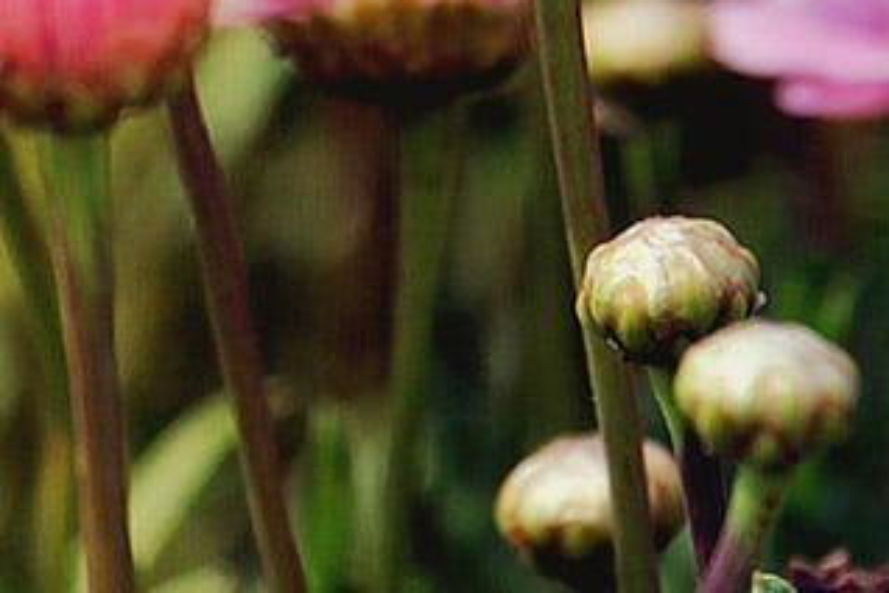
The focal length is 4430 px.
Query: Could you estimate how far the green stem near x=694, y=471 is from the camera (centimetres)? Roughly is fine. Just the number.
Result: 23
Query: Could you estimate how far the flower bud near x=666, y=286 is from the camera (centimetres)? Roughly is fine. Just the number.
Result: 22
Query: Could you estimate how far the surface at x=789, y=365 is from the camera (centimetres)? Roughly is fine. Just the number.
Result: 22
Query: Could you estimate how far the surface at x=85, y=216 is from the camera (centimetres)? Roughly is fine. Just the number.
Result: 22
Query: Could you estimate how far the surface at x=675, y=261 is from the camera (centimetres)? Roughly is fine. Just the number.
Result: 23
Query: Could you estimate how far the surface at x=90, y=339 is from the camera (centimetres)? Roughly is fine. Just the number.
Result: 23
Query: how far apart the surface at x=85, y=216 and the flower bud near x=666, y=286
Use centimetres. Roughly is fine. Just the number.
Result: 3
